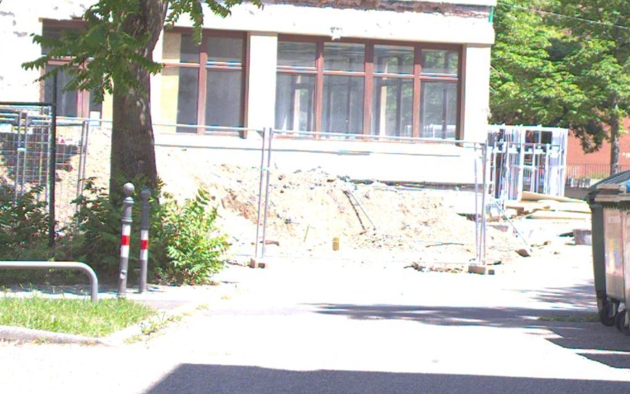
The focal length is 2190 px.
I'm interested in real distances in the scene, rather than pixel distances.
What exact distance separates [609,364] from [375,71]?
38524mm

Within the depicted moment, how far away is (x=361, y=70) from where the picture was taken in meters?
53.5

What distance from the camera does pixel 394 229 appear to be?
41.0 metres

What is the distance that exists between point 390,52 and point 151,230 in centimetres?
3444

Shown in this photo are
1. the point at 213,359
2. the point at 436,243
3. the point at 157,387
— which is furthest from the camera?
the point at 436,243

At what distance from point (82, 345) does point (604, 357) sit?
151 inches

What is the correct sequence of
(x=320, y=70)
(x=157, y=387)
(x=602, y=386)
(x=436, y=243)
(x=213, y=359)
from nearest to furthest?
(x=157, y=387), (x=602, y=386), (x=213, y=359), (x=436, y=243), (x=320, y=70)

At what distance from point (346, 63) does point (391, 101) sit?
4.94 feet

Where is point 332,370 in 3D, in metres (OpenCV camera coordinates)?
(0.11, 1.13, 14.32)

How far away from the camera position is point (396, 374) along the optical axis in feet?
46.5

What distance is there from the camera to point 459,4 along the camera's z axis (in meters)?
54.3

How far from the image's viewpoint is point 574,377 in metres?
14.5

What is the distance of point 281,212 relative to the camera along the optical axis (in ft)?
135

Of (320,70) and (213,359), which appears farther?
(320,70)

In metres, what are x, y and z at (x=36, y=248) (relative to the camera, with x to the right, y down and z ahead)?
(-2.90, 0.53, 22.85)

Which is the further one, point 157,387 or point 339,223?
point 339,223

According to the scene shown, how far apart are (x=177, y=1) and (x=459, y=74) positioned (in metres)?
31.7

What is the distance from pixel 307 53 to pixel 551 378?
152 ft

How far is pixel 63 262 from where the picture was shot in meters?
22.8

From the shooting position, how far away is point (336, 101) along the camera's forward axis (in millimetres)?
53155

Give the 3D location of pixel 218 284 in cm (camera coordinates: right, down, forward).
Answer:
(-103, 93, 2336)

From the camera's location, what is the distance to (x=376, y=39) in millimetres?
53612

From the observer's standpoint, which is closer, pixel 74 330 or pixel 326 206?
pixel 74 330
